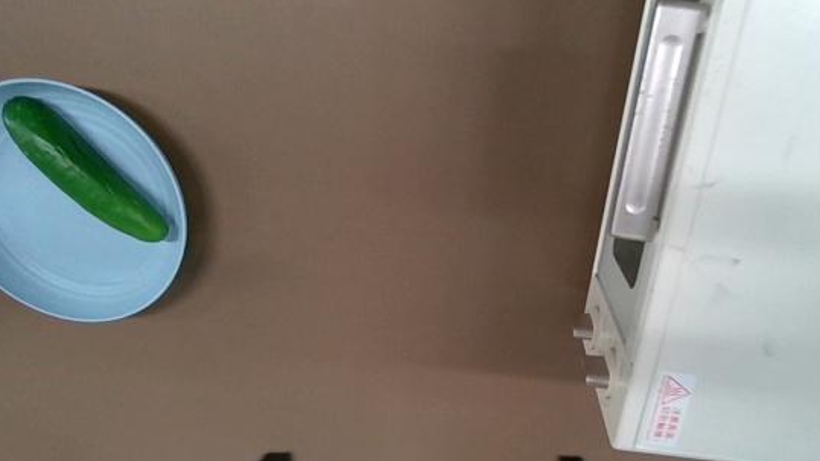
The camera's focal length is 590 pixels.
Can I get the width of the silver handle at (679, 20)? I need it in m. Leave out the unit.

0.024

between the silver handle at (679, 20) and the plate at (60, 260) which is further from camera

plate

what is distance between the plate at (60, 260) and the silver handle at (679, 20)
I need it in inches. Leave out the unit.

23.1

